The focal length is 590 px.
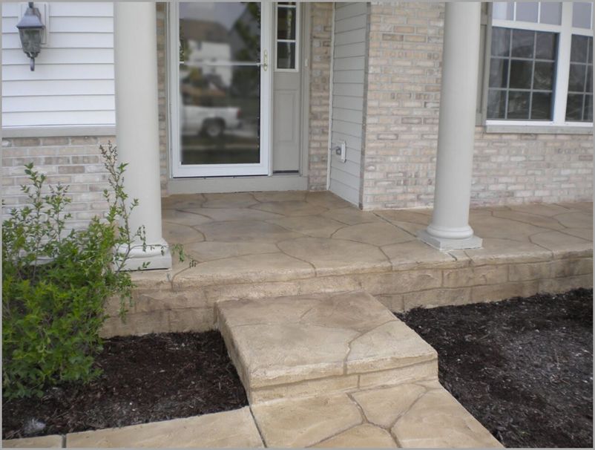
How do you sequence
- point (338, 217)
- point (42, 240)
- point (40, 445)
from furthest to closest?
point (338, 217)
point (42, 240)
point (40, 445)

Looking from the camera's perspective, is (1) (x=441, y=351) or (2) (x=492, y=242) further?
(2) (x=492, y=242)

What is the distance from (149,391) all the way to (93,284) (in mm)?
600

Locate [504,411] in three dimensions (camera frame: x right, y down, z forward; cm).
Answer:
(99, 89, 281)

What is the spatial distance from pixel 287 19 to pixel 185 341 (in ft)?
12.2

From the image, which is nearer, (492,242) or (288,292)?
(288,292)

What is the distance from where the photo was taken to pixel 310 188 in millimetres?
6246

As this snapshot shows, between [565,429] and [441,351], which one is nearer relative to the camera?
[565,429]

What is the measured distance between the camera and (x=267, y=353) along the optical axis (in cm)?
289

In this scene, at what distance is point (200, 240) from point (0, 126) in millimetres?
1733

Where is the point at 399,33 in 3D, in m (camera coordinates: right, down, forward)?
(0.90, -1.69, 5.19)

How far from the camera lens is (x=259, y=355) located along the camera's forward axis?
2863 mm

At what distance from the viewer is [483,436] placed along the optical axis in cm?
248

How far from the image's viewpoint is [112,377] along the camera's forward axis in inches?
119

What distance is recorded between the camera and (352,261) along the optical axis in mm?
3852

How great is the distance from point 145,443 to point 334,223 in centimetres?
279

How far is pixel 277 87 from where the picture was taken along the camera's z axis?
606 centimetres

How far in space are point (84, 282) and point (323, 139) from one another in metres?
3.67

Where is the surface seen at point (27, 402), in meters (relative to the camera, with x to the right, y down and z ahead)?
(-1.29, 0.85, 2.80)

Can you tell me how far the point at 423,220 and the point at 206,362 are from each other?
2.59 metres

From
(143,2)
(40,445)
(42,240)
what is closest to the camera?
(40,445)

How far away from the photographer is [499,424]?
8.86 ft

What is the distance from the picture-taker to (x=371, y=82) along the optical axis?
5191mm
